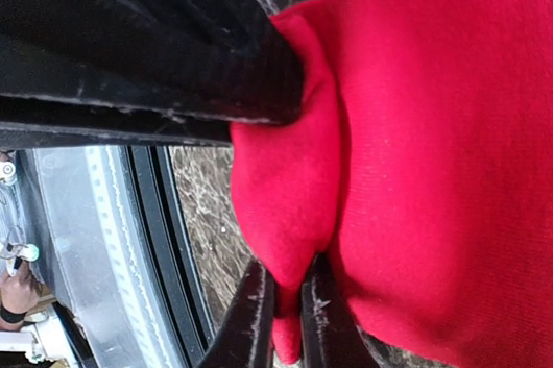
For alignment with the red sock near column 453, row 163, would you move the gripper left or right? right
